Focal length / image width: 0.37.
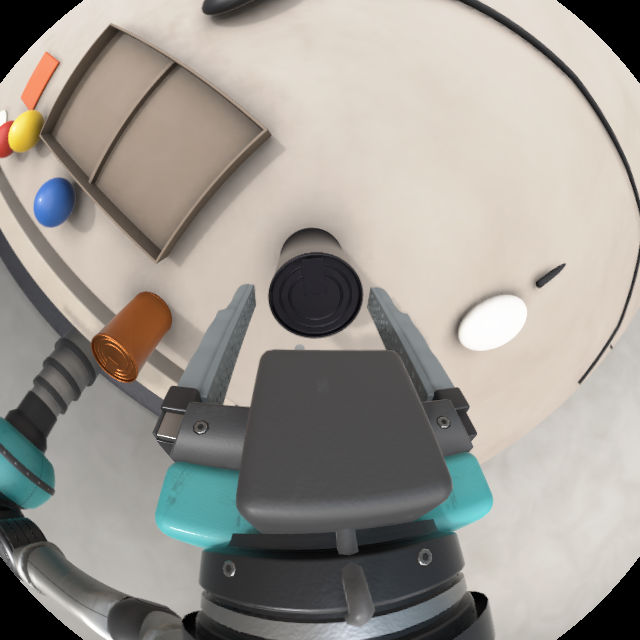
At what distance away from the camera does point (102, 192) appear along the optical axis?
0.157 m

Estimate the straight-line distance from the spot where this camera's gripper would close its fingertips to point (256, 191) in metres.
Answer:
0.114

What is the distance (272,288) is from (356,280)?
0.054 m

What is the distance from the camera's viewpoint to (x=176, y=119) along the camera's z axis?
137 millimetres

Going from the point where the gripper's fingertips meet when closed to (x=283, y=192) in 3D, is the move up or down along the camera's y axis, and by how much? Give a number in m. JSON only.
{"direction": "up", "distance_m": 0.098}

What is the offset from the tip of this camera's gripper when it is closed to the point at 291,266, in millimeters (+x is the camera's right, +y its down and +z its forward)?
(-12, -16, -24)

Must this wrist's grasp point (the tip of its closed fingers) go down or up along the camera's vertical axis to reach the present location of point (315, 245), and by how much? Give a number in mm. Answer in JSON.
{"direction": "up", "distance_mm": 33}

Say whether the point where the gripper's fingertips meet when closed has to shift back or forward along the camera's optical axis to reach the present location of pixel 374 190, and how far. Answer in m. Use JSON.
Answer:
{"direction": "forward", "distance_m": 0.029}

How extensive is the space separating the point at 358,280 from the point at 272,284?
5.4 centimetres

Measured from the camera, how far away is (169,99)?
0.123 m

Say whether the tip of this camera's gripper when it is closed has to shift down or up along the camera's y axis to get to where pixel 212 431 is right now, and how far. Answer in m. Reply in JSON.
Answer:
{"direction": "down", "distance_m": 0.046}

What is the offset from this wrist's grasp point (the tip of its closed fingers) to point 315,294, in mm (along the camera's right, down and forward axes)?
(2, 1, -13)

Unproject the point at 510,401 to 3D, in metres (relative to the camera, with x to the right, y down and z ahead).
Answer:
(0.456, 0.195, 0.424)

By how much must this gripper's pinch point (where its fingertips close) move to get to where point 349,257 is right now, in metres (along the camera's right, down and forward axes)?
(0.034, -0.045, 0.063)

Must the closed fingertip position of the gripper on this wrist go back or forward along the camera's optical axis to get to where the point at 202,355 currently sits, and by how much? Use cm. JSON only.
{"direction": "back", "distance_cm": 7.5}

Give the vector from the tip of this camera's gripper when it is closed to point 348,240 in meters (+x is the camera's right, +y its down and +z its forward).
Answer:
(0.033, -0.060, 0.054)

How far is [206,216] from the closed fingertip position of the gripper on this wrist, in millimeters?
135

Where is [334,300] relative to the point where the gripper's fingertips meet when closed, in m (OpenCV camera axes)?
(0.015, 0.004, -0.009)

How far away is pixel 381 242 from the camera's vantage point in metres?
0.224

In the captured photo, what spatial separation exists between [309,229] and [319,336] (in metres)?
0.102
